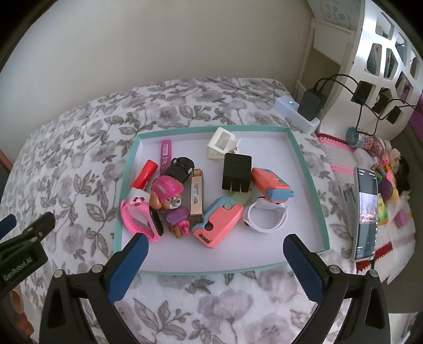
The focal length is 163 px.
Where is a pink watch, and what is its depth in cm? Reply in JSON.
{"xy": [137, 220], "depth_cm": 20.1}
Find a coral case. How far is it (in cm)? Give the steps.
Pixel: (218, 222)
Edges: (200, 241), (234, 201)
Apparent size = √((234 - 200)² + (241 - 201)²) = 52 px
Real size ≈ 6.9 cm
Depth = focal length × real size / apparent size = 163 × 6.9 / 52 = 21.6 cm
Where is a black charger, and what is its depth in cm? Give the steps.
Pixel: (236, 172)
Edges: (222, 171), (250, 173)
Apparent size = √((250 - 222)² + (173 - 171)²) = 28 px
Real size ≈ 3.8 cm
Depth = focal length × real size / apparent size = 163 × 3.8 / 28 = 22.1 cm
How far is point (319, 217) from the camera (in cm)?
20.6
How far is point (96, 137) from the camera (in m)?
0.32
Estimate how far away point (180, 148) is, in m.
0.28
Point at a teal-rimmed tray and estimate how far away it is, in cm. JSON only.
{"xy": [307, 169], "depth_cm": 23.6}
